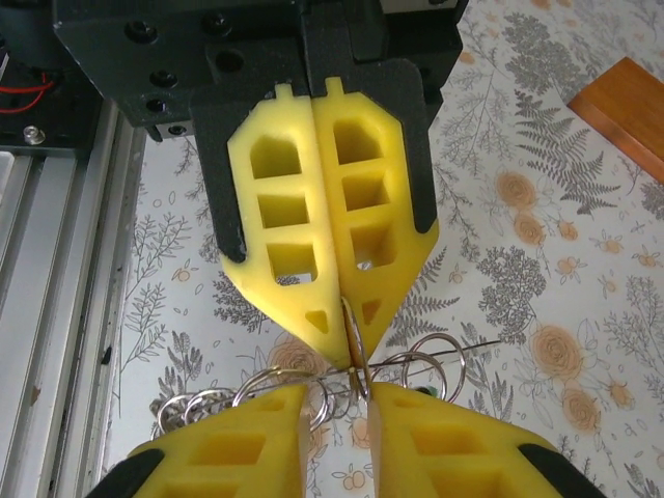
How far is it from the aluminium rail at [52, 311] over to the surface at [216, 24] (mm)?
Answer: 241
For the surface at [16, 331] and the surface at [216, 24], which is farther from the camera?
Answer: surface at [16, 331]
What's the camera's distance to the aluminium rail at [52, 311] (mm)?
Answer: 254
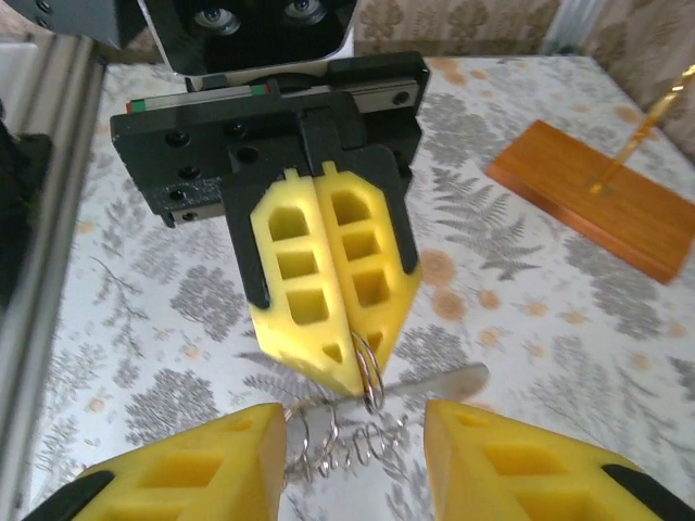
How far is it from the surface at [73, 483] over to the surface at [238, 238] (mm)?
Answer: 67
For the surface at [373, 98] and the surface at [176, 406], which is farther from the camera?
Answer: surface at [176, 406]
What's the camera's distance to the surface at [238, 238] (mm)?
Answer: 115
